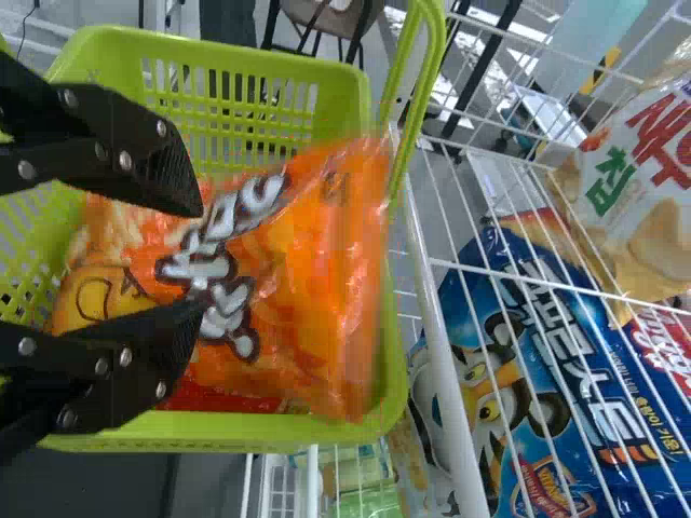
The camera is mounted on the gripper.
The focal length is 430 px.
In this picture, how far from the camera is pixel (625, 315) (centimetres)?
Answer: Roughly 32.9 centimetres.
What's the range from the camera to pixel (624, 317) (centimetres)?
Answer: Around 33.0 centimetres.
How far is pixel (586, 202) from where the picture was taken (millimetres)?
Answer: About 372 millimetres.
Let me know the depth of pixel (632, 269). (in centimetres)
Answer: It's 31.8 centimetres away.
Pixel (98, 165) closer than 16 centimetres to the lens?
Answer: yes
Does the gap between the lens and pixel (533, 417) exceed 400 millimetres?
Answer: no
